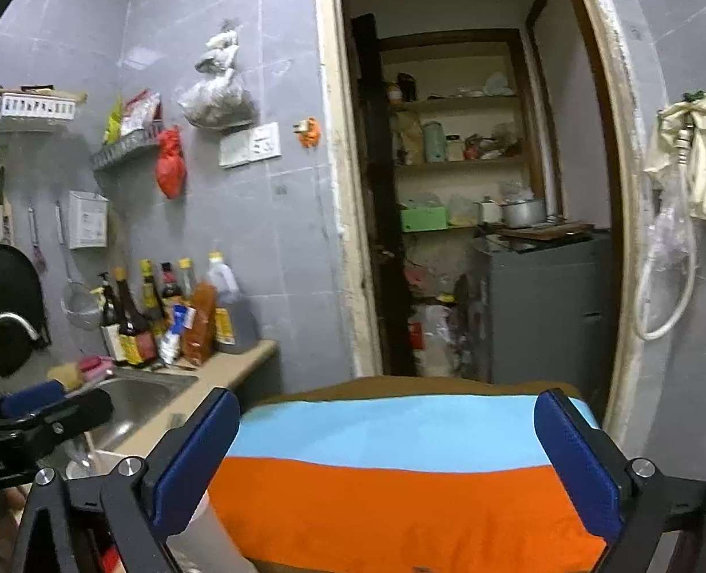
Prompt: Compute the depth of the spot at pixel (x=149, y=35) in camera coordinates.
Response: 79.3 cm

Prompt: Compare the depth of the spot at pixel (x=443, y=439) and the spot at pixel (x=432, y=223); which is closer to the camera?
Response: The spot at pixel (x=443, y=439)

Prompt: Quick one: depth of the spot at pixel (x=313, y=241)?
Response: 82.4 cm

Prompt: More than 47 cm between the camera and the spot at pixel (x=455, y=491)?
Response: No

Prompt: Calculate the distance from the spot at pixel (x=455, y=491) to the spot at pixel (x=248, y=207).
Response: 76.2 cm

